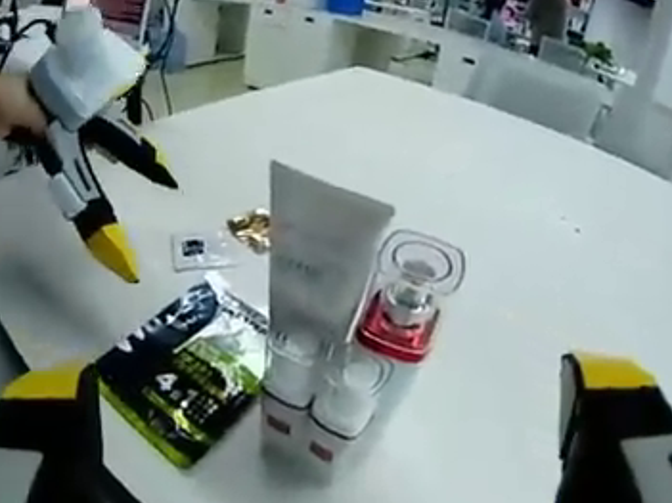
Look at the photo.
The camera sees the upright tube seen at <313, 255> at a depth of 18.6 centimetres.
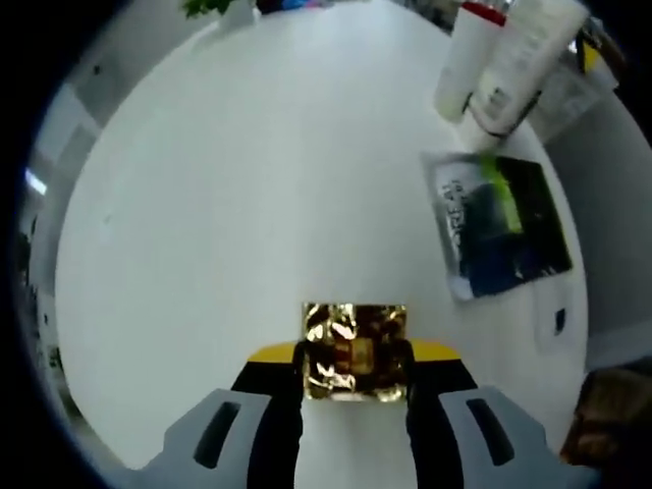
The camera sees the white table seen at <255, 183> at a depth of 15.3 centimetres.
